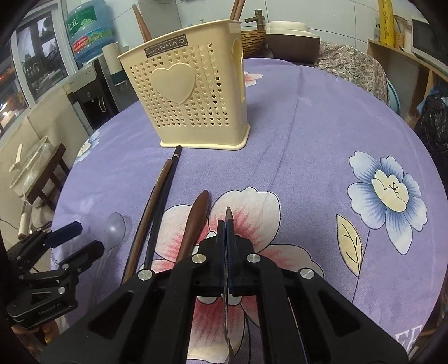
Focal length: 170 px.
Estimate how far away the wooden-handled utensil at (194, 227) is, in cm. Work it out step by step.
Real span ≈ 1.6 cm
Opposite edges: (185, 225), (202, 230)
Span in pixels = √((202 − 185)² + (230 − 225)²) = 18 px
Distance = focal length × real span ÷ span in pixels = 170 × 1.6 ÷ 18 = 15.1 cm
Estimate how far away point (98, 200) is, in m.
0.20
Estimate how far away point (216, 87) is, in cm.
15.6
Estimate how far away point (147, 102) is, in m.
0.19
